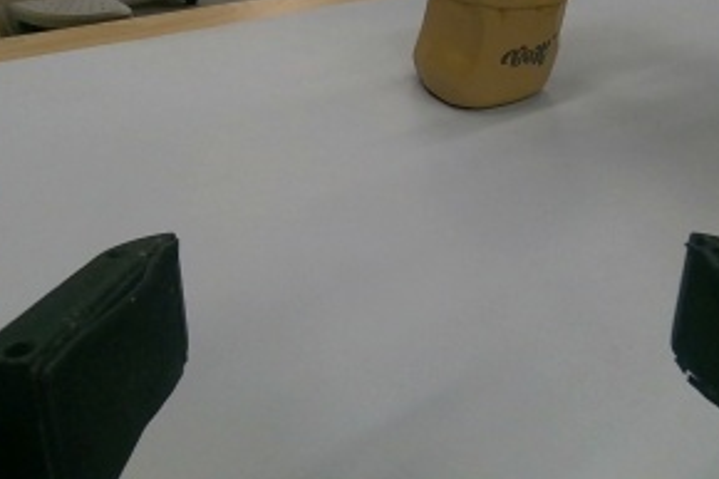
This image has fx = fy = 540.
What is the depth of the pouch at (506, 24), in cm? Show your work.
Real size ≈ 7.7 cm
Opposite edges: (426, 6), (559, 37)
Apparent size = √((559 − 426)² + (37 − 6)²) = 137 px
Distance from the camera = focal length × real size / apparent size = 540 × 7.7 / 137 = 30.4 cm
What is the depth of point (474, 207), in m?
0.249
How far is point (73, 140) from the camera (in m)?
0.277
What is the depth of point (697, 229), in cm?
24.4
